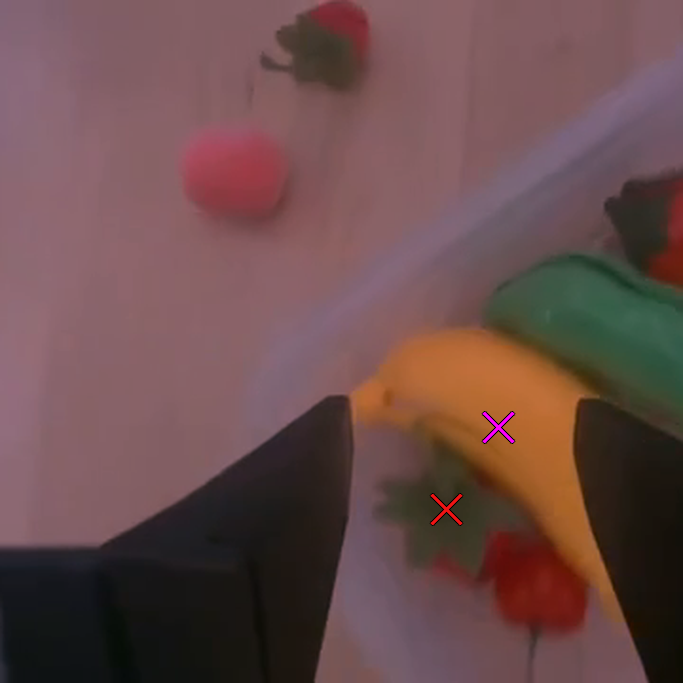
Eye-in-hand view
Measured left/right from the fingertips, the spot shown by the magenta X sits 0.014 m right.
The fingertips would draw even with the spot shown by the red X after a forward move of 0.036 m.
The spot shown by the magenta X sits 0.155 m from the camera.
